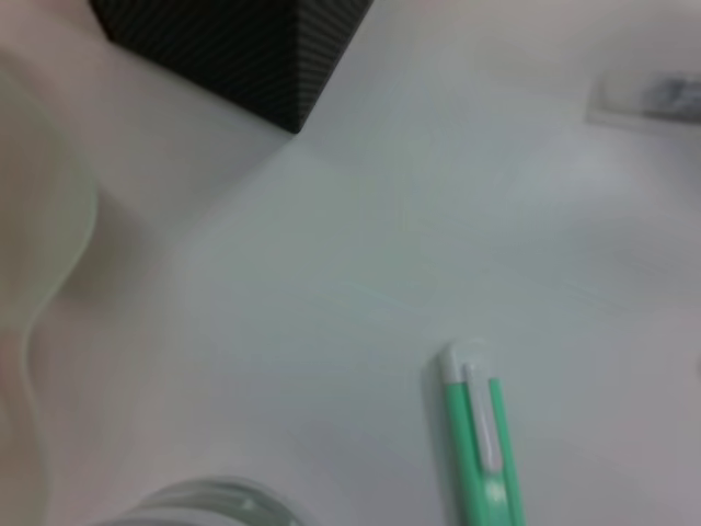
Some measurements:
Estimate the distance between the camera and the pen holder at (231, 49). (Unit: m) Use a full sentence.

The range from the camera to the pen holder at (231, 49) is 0.184 m.

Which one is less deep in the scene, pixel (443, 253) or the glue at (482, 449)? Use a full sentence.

Checking pixel (443, 253) against the glue at (482, 449), the one with less depth is the glue at (482, 449).

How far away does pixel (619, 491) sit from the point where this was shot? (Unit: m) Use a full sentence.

The range from the camera to pixel (619, 491) is 0.196 m.

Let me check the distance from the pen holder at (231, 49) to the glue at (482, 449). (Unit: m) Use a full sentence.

The real-world distance between the pen holder at (231, 49) and the glue at (482, 449) is approximately 0.129 m.

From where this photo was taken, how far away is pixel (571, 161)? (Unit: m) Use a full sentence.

In camera coordinates, pixel (571, 161) has a depth of 0.220 m.

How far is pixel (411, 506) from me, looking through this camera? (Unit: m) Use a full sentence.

Pixel (411, 506) sits 0.191 m from the camera.

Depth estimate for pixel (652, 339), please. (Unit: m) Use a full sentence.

The estimated depth of pixel (652, 339) from the camera is 0.207 m.

